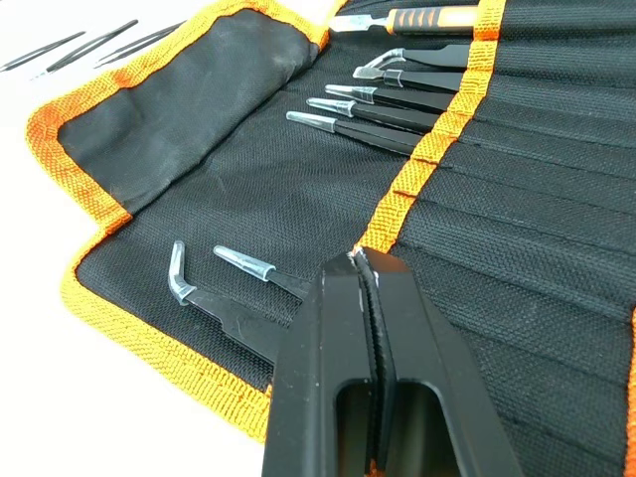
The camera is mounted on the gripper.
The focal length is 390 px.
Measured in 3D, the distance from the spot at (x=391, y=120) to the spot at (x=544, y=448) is 10.8 cm.
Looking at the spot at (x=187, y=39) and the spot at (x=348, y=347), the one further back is the spot at (x=187, y=39).
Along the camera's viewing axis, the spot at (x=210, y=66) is 17.0 cm out.
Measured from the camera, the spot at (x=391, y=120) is 14.2 cm away.
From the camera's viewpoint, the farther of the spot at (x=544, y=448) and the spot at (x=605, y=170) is the spot at (x=605, y=170).
